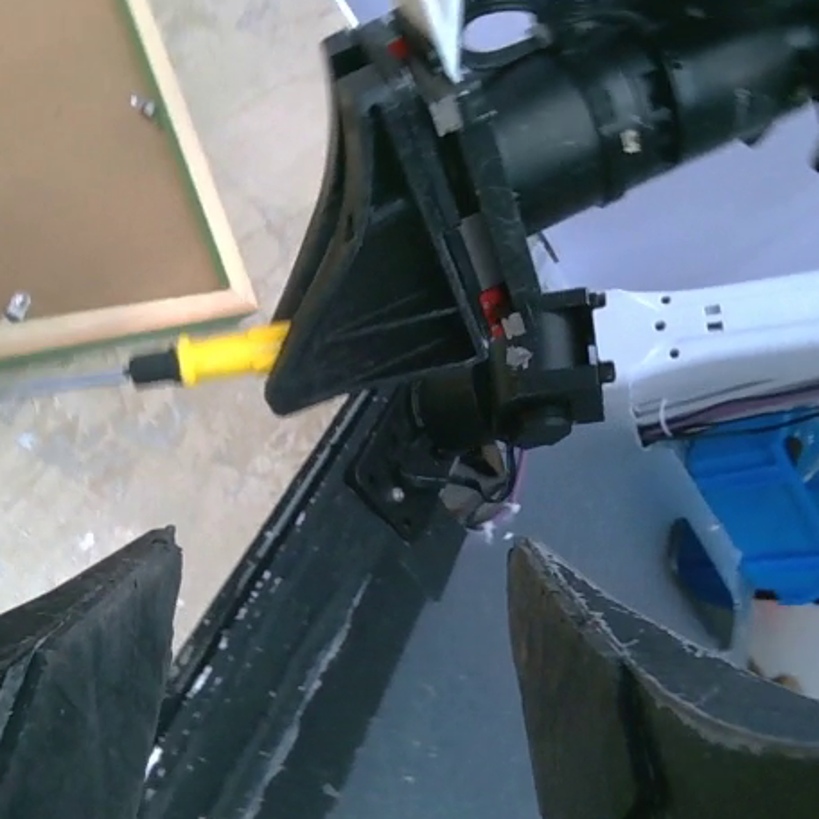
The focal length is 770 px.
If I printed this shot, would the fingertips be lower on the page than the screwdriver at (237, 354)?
Yes.
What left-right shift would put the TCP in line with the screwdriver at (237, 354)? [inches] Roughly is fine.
2 inches to the left.
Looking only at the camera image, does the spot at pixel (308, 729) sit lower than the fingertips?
Yes.
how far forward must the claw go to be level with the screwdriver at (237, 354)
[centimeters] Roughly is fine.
12 centimeters.
